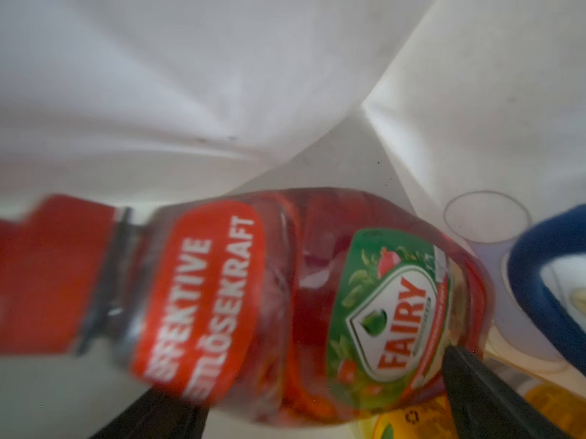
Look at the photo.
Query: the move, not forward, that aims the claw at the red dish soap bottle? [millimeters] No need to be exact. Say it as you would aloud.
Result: Right fifteen millimetres, up thirty-three millimetres
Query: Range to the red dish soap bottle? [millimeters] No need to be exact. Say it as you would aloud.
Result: Seventy-eight millimetres
